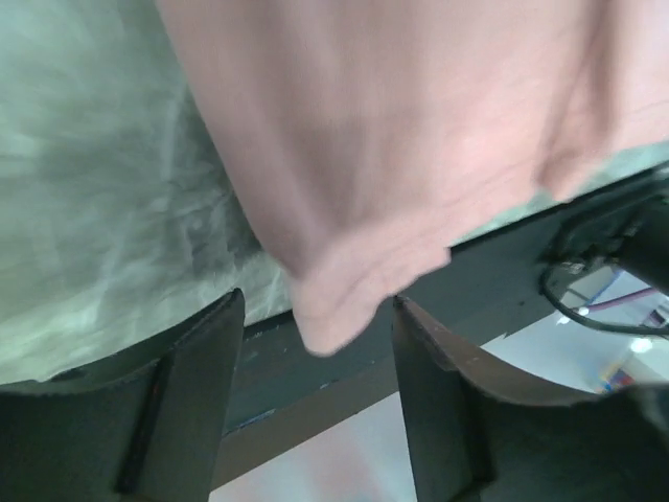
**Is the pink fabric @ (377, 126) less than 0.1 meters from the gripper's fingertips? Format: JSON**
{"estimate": true}

